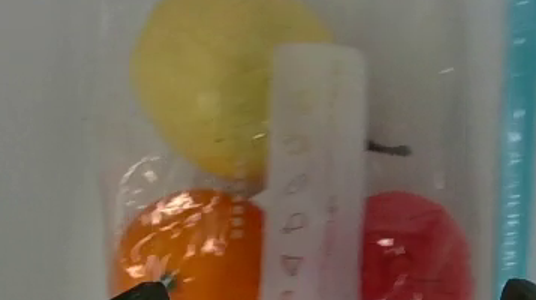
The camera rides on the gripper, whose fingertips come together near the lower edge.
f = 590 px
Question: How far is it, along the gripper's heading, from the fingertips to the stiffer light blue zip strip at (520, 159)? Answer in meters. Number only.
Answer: 0.069

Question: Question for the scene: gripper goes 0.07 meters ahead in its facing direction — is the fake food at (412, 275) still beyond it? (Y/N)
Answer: N

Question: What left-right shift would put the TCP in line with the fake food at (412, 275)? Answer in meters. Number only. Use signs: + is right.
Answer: 0.028

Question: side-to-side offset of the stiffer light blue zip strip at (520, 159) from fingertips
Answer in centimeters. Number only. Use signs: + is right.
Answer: 6.6

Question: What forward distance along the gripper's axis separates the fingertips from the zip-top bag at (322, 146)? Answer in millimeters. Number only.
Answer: 69

